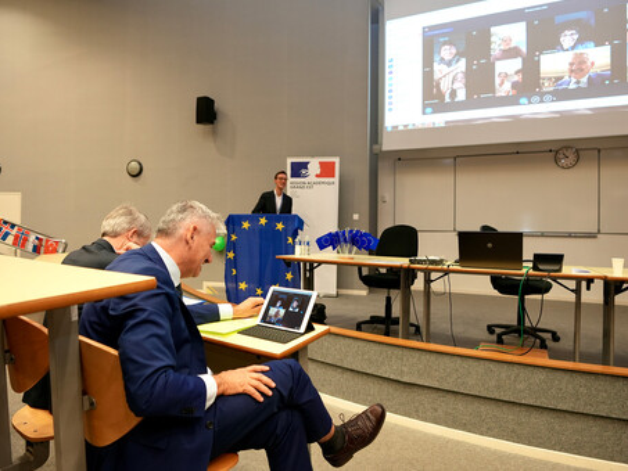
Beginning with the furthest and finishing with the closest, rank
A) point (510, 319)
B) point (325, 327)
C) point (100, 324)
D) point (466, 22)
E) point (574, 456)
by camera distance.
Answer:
point (466, 22), point (510, 319), point (574, 456), point (325, 327), point (100, 324)

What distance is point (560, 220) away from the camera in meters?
4.82

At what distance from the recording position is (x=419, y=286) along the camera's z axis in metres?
5.61

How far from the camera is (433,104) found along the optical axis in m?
5.06

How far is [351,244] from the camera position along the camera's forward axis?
11.6ft

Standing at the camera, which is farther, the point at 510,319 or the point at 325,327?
the point at 510,319

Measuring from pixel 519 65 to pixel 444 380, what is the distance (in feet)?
13.0

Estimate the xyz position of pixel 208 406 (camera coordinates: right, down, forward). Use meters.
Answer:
(-0.29, 0.48, 1.08)

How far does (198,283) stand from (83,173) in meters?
2.91

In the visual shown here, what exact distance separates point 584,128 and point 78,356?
520 cm

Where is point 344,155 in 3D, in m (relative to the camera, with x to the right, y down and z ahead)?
(0.46, -1.17, 5.65)

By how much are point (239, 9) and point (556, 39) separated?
460 cm

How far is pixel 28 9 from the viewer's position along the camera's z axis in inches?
277

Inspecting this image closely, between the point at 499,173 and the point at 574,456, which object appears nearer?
the point at 574,456

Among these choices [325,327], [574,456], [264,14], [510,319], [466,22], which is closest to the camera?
[325,327]

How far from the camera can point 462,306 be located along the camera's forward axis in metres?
4.54

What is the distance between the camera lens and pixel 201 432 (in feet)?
3.41

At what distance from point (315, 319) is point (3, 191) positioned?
6761 mm

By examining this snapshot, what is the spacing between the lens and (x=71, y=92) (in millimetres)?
6975

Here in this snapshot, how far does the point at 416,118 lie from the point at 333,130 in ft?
4.04

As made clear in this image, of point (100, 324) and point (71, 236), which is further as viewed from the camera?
point (71, 236)

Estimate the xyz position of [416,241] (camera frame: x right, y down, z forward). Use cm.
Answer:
(106, 6, 392)

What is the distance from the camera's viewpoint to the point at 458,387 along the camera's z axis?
2384 mm
